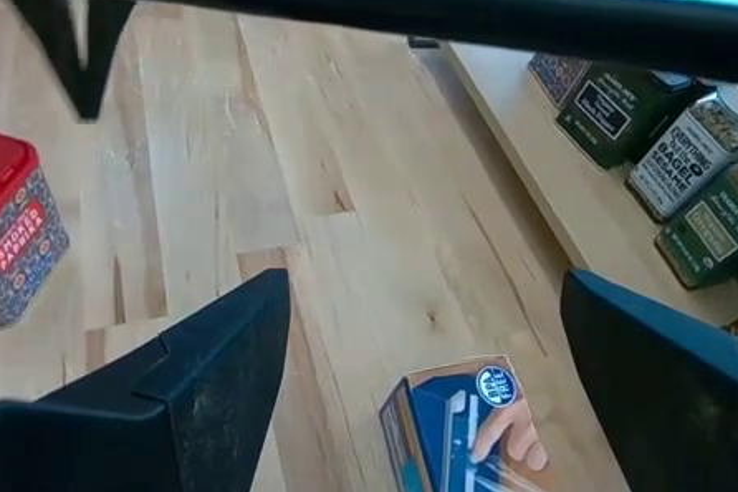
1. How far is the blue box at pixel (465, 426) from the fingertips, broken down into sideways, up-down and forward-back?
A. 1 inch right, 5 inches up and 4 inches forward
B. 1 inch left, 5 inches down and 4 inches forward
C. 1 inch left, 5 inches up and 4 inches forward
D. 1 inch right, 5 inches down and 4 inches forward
D. 1 inch right, 5 inches down and 4 inches forward
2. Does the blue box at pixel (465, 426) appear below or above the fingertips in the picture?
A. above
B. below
B. below
